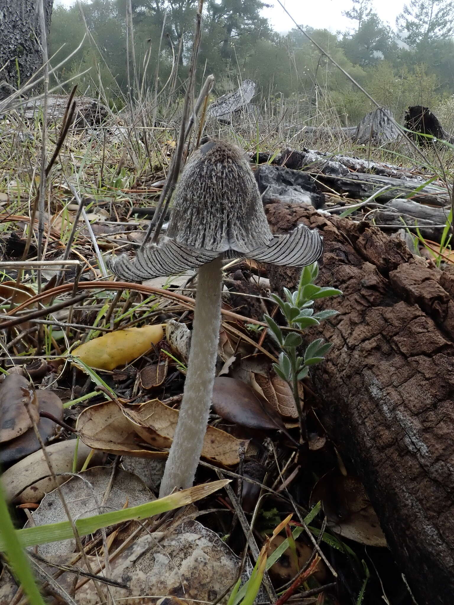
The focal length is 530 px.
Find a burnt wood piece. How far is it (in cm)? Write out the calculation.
Location: (287, 186)
Opposite edges: (255, 176), (324, 197)
Size in pixels = sqrt((324 - 255)^2 + (197 - 176)^2) = 72 px
Real size: about 6.1 cm
Distance from the camera = focal length * real size / size in pixels = 530 * 6.1 / 72 = 44.9 cm
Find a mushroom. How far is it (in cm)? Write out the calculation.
Location: (204, 247)
Opposite edges: (170, 491), (233, 145)
Size in pixels = sqrt((233 - 170)^2 + (491 - 145)^2) = 352 px
Real size: about 13.7 cm
Distance from the camera = focal length * real size / size in pixels = 530 * 13.7 / 352 = 20.6 cm
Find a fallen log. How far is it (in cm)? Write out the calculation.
Location: (337, 159)
Opposite edges: (276, 156), (421, 177)
Size in pixels = sqrt((421 - 276)^2 + (177 - 156)^2) = 147 px
Real size: about 17.3 cm
Distance from the camera = focal length * real size / size in pixels = 530 * 17.3 / 147 = 62.4 cm
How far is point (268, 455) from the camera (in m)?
0.261
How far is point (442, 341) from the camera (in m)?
0.223
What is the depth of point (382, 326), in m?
0.240
